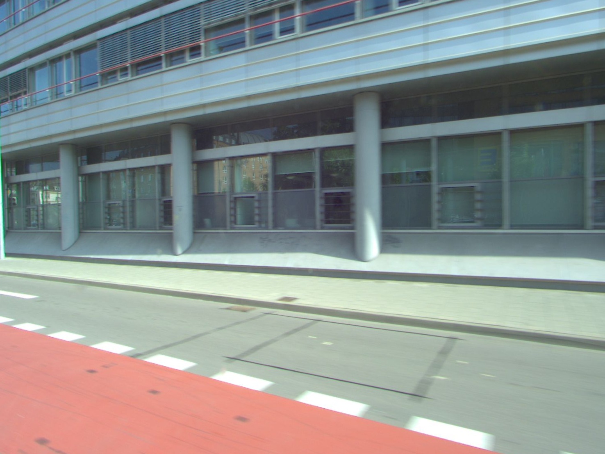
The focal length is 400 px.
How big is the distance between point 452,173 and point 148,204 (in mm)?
10226

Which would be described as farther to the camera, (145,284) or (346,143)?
(346,143)

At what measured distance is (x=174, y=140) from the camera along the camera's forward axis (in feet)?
40.3

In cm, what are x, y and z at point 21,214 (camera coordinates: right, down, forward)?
(-1370, -57, 1900)

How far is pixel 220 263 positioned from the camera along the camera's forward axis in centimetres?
1146

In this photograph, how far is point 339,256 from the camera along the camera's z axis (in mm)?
10160

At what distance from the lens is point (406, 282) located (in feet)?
30.0

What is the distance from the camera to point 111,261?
1365 cm

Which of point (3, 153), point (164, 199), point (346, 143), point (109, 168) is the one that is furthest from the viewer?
point (3, 153)

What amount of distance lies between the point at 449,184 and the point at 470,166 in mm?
629

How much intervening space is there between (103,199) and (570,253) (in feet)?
48.3

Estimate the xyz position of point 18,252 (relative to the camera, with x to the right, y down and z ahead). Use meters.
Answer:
(-12.20, 1.03, 16.68)

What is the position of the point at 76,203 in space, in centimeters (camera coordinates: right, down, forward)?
(-880, -87, 1525)

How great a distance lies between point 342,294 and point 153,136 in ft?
30.9

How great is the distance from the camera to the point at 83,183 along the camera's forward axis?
52.0 ft

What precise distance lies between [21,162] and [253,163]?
12.6 meters

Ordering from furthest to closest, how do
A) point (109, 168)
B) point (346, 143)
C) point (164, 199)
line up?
1. point (109, 168)
2. point (164, 199)
3. point (346, 143)

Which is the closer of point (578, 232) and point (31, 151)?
point (578, 232)

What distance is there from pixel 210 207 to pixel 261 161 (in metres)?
2.17

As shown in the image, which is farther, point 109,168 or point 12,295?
point 109,168

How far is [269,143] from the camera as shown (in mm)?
11588

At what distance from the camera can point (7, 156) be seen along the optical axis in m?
17.7

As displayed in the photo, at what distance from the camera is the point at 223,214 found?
12.6m
